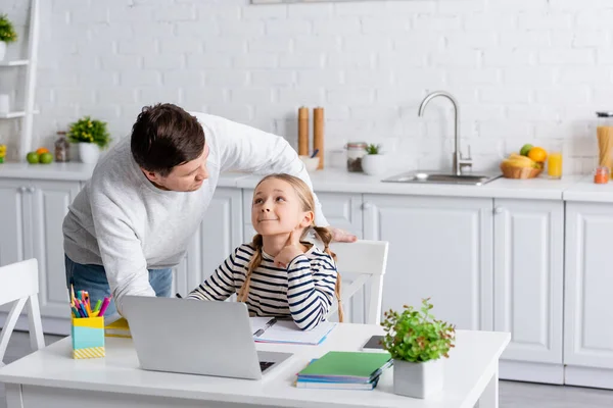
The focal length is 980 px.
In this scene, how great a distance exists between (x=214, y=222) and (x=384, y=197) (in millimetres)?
802

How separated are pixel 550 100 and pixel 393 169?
0.78 meters

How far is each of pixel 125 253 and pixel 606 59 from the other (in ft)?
8.57

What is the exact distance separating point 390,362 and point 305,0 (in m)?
2.92

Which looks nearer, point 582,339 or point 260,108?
point 582,339

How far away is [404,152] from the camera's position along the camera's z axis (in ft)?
15.0

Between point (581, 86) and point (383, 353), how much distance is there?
8.36ft

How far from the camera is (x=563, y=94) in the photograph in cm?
427

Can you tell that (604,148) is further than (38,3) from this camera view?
No

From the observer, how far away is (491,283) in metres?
3.96

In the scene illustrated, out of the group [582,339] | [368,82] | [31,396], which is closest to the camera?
[31,396]

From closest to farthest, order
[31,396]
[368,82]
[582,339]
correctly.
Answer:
1. [31,396]
2. [582,339]
3. [368,82]

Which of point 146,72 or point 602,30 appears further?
point 146,72

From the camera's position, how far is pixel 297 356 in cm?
212

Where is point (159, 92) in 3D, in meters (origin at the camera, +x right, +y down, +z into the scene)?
(-0.74, -0.57, 4.95)

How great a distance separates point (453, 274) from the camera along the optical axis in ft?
13.1

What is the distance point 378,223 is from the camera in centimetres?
410

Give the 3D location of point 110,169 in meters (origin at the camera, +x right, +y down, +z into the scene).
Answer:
(-0.49, -0.09, 2.44)

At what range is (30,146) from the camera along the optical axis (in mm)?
5141

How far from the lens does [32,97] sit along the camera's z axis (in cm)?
509

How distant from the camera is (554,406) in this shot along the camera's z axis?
12.2 feet

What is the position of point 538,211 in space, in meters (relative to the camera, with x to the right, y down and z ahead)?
(0.91, 0.03, 3.85)

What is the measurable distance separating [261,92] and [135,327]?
288 centimetres
